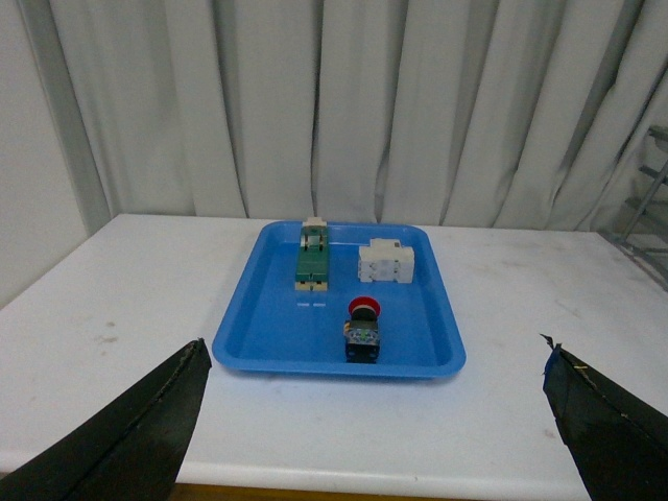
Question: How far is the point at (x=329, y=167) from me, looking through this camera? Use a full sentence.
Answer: The point at (x=329, y=167) appears at a camera distance of 68.5 cm.

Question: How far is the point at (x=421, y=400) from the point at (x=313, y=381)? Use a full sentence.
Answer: The actual distance between the point at (x=421, y=400) and the point at (x=313, y=381) is close to 11.0 cm.

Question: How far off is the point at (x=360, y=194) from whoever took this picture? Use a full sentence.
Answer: In camera coordinates, the point at (x=360, y=194) has a depth of 71.4 cm.

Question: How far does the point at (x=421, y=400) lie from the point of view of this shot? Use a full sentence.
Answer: Looking through the camera, the point at (x=421, y=400) is about 41.3 cm away.

